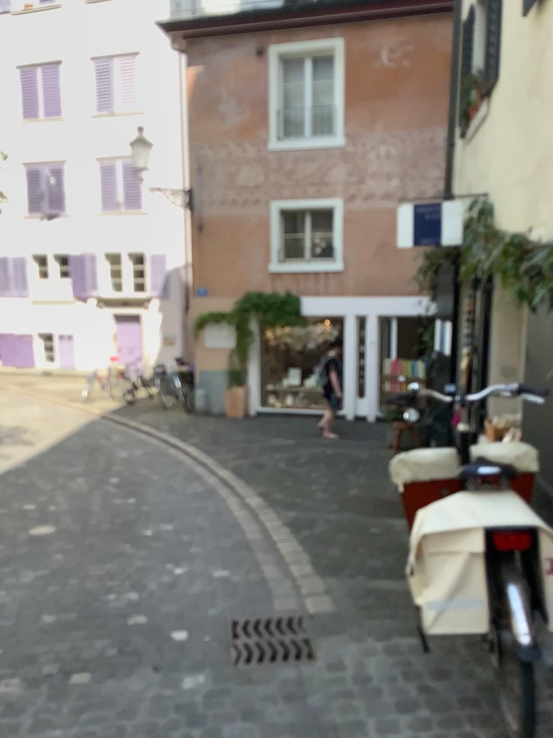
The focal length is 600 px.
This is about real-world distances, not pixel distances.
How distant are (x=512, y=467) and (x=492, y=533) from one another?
0.31 m

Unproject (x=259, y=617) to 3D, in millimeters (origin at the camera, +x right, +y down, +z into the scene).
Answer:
(-93, 1265, 3041)

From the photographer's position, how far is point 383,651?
2.62 metres

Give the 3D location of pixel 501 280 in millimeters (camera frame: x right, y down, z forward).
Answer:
(1296, -505, 3484)

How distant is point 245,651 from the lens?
2701mm

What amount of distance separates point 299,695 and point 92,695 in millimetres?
824

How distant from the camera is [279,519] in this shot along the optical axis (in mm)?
4777

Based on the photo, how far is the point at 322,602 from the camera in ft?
10.4

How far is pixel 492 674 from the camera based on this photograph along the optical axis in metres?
2.35

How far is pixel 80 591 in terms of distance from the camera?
11.3 feet

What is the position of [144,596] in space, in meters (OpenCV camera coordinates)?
(-0.74, 1.28, 3.33)

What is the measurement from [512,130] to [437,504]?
3430mm

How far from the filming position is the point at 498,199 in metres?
4.72

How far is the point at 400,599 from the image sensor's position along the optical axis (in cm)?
311

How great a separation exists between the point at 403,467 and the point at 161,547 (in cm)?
202

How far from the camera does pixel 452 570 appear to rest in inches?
73.5

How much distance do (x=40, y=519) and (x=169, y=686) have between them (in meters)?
2.91
